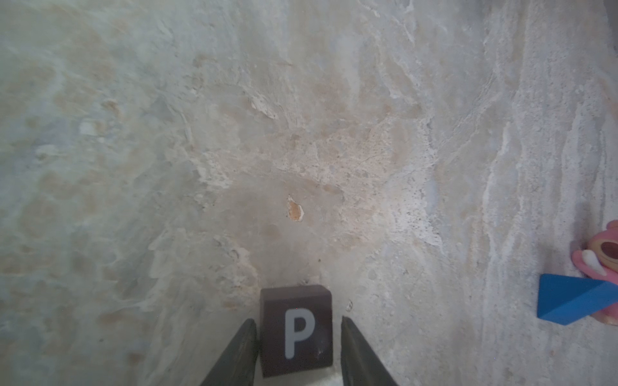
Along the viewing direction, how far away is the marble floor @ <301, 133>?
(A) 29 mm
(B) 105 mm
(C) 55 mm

B

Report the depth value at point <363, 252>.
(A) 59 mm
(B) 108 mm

B

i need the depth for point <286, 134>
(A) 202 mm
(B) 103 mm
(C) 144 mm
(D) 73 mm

B

